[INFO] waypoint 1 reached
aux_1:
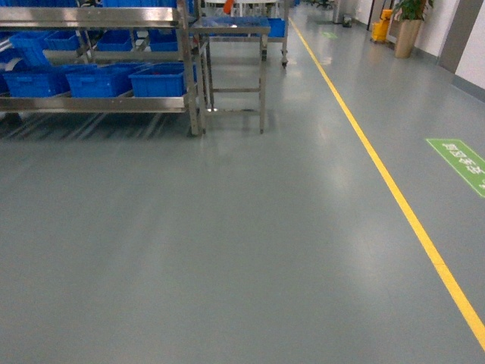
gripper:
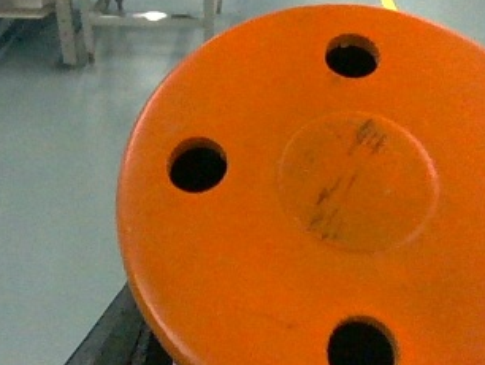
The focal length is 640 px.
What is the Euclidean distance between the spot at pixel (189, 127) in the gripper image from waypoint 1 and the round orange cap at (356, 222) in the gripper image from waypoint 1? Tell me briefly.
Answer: Just about 19 mm.
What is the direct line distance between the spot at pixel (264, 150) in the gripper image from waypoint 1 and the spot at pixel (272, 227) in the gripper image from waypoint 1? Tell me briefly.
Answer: Straight line: 8 mm.
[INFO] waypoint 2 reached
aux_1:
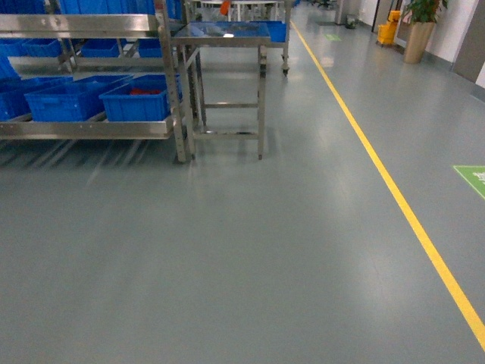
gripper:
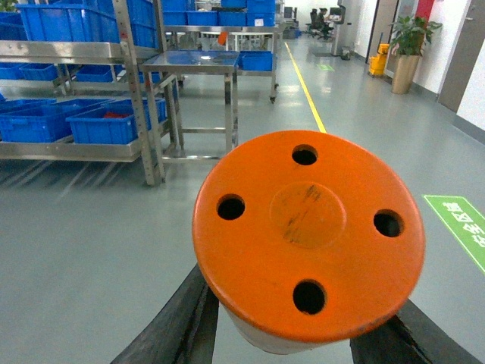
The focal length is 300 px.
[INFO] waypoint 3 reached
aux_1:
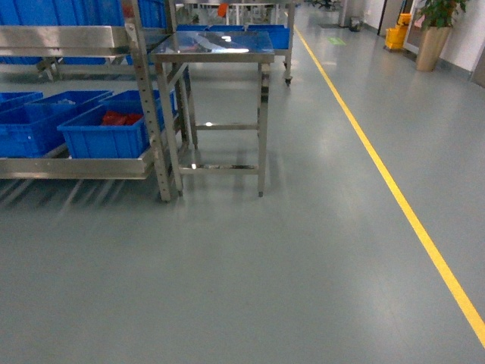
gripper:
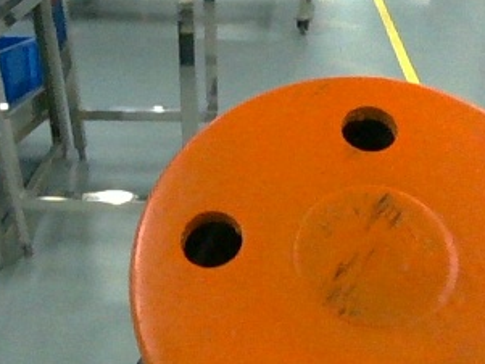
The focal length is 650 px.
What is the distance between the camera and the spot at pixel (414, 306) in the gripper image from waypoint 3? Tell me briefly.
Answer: 64 mm or so.
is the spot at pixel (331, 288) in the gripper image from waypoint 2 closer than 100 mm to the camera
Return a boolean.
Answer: True
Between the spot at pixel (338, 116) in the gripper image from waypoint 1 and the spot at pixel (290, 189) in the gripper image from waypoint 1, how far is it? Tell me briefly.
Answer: It's about 9 mm.
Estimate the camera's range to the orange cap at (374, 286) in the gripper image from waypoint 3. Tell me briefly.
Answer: I'd say 64 mm.
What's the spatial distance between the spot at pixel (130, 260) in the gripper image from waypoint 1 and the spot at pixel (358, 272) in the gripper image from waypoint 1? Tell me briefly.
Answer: ~24 mm
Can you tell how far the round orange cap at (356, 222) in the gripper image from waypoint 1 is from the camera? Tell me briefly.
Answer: 65 mm, roughly.
